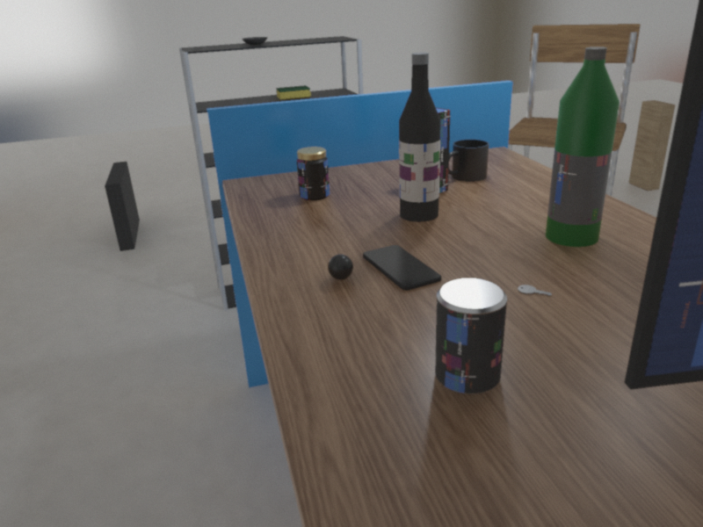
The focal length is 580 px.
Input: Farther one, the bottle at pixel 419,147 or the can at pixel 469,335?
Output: bottle
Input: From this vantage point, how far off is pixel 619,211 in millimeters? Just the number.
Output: 1110
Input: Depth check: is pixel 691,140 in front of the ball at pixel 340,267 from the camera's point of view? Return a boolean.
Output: true
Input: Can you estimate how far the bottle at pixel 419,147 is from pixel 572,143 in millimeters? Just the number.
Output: 263
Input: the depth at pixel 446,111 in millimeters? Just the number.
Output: 1184
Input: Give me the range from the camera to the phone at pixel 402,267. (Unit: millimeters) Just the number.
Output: 913
